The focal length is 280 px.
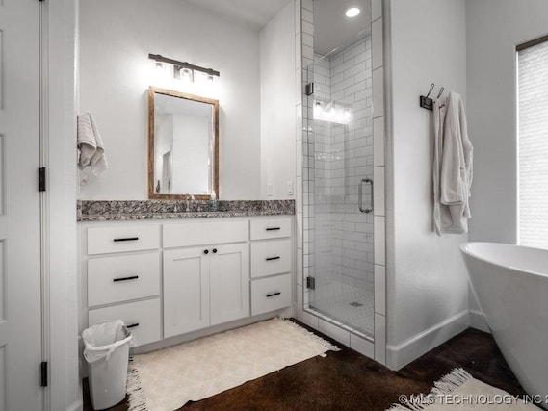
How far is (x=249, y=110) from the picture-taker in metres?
2.83

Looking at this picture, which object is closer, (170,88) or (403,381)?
(403,381)

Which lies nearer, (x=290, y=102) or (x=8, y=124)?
(x=8, y=124)

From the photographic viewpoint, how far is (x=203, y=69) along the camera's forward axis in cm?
253

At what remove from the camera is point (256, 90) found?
2.87m

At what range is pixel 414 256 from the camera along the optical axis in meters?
1.84

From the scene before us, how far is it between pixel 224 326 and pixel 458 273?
6.07ft

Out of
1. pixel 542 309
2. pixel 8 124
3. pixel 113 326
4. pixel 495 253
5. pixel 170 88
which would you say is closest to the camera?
pixel 8 124

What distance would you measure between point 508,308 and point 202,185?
223 cm

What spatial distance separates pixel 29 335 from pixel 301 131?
2.09m

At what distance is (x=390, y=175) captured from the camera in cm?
172

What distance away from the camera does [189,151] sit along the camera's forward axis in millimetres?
2476

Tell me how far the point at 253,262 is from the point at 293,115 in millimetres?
1294

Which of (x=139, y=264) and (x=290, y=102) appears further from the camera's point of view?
(x=290, y=102)

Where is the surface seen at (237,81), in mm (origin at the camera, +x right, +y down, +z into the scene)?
(-365, -1228, 2758)

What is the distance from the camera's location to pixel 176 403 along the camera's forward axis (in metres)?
1.36

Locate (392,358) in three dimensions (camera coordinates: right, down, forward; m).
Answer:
(0.70, 0.91, 1.68)

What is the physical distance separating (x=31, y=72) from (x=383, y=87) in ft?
5.82

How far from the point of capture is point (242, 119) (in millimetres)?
2782

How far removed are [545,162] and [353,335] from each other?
179 cm

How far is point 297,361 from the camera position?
1.75 metres

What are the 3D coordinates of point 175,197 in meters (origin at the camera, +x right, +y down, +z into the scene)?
(-0.85, -0.07, 2.40)

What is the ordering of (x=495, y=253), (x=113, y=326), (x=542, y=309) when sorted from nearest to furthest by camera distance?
(x=542, y=309) < (x=113, y=326) < (x=495, y=253)
